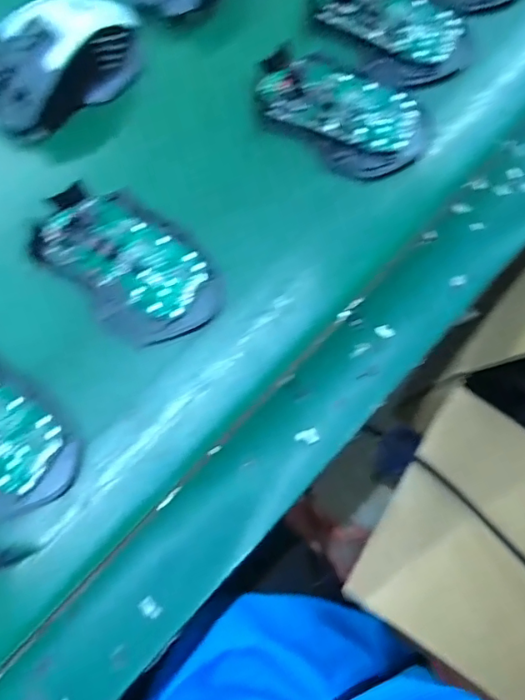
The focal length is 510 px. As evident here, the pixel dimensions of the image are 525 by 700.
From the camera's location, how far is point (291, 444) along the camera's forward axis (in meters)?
0.286

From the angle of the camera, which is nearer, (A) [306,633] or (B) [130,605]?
(B) [130,605]

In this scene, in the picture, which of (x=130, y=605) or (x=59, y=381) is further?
(x=59, y=381)

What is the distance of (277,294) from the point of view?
304mm

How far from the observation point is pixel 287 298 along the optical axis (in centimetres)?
30.3

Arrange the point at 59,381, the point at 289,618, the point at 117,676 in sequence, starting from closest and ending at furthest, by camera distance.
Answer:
1. the point at 117,676
2. the point at 59,381
3. the point at 289,618

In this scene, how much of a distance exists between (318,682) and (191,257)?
0.928 feet

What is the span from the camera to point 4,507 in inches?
10.49

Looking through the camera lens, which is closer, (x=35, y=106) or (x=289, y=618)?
(x=35, y=106)

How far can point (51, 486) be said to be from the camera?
0.895 ft

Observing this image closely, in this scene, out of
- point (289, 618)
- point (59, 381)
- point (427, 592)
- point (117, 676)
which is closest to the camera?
point (117, 676)

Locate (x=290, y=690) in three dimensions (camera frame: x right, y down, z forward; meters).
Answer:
(0.018, 0.220, 0.326)

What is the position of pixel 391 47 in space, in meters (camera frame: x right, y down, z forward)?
(0.086, -0.202, 0.345)

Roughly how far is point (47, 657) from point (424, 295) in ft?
0.937

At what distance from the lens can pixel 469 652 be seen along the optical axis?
313mm

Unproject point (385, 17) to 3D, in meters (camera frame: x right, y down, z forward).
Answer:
(0.082, -0.222, 0.346)

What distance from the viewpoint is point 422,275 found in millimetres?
312

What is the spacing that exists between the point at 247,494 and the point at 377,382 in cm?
9.6

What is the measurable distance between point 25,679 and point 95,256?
226 millimetres

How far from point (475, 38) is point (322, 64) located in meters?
0.112

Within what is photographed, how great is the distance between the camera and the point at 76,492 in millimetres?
277

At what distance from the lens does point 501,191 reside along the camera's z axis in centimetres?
32.6

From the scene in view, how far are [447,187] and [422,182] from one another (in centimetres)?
1.6
